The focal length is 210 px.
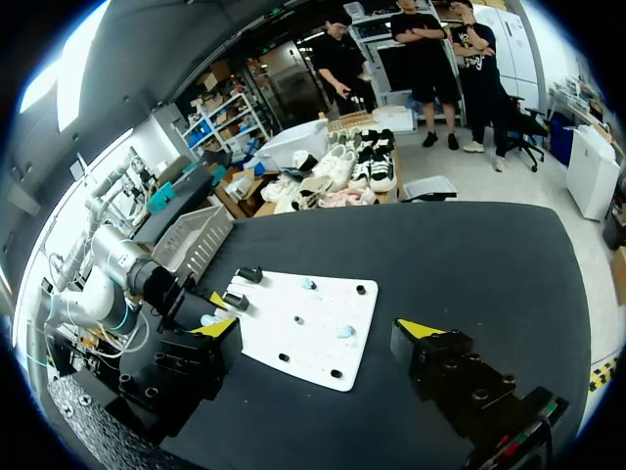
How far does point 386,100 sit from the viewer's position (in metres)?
2.34

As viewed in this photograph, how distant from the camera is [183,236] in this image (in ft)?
2.36

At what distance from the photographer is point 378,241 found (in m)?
0.34

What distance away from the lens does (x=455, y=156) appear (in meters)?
1.58

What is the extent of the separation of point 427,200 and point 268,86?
3.34 m

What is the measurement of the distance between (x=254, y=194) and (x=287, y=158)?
29.70 inches

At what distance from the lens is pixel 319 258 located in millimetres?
370

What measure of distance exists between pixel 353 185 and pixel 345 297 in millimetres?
666

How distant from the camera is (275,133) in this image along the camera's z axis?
3.19m

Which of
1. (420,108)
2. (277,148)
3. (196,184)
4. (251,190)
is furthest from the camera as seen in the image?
(420,108)

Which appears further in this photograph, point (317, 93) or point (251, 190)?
point (317, 93)

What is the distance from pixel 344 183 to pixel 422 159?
136.9cm

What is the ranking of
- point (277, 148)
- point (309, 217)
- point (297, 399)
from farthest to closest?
point (277, 148) → point (309, 217) → point (297, 399)

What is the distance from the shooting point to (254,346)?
0.29 meters

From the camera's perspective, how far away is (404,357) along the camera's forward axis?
0.08 meters

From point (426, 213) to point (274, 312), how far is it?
31.8 cm

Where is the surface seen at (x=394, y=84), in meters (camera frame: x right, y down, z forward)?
(1.006, -2.100, 1.942)

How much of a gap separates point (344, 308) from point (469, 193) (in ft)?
5.10

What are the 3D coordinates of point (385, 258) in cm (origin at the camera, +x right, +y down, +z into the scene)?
(10.8, 1.9, 31.4)

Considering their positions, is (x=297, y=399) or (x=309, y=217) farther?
(x=309, y=217)

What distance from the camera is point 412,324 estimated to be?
0.09m

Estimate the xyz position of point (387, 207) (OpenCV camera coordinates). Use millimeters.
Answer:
(140, -77, 388)

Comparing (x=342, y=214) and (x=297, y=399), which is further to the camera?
(x=342, y=214)
